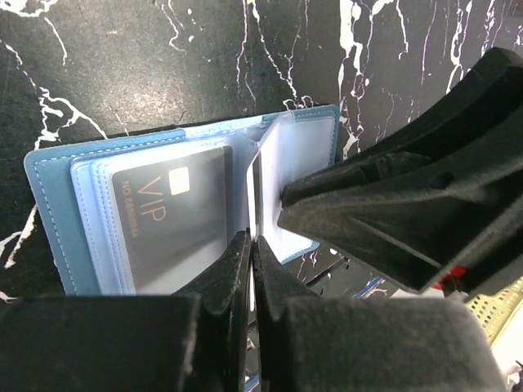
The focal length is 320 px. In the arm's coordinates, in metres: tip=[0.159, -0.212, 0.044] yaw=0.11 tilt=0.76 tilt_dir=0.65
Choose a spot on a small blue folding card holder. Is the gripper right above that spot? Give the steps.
Small blue folding card holder: pixel (140, 211)
Spot straight below the gripper: (224, 217)
Offset right in the picture ≈ -0.040 m
Offset up in the picture ≈ 0.019 m
Picture right, in the arm's axes = (cos(yaw), sin(yaw)) = (cos(0.11), sin(0.11)) = (0.994, 0.110)
Picture up, in the arm's axes = (-sin(yaw), cos(yaw)) = (-0.110, 0.994)
Move = offset right * picture right + offset up * picture up = -0.040 * (0.994, 0.110) + 0.019 * (-0.110, 0.994) = (-0.042, 0.014) m
New position = tip + move = (0.159, -0.212) + (-0.042, 0.014) = (0.117, -0.198) m
Distance to move = sqrt((-0.042)^2 + 0.014^2) = 0.044 m
Lined up (within 0.02 m)? 0.044 >= 0.02, so no
